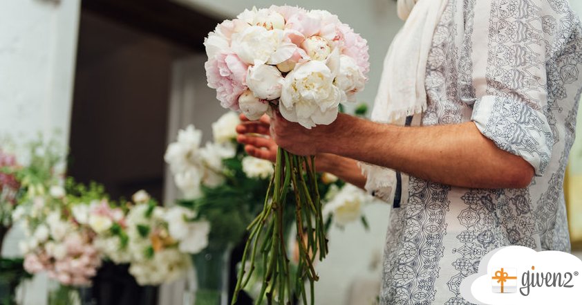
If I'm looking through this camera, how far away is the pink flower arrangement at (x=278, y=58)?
About 128.4 centimetres

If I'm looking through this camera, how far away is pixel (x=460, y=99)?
About 144.4 centimetres

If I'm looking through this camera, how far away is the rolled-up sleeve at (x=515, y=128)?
About 133.2 centimetres

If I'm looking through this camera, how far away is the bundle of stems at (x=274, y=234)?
About 140.9 centimetres

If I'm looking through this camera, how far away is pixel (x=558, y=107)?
About 145.4 centimetres

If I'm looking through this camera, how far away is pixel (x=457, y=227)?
About 139.0 centimetres

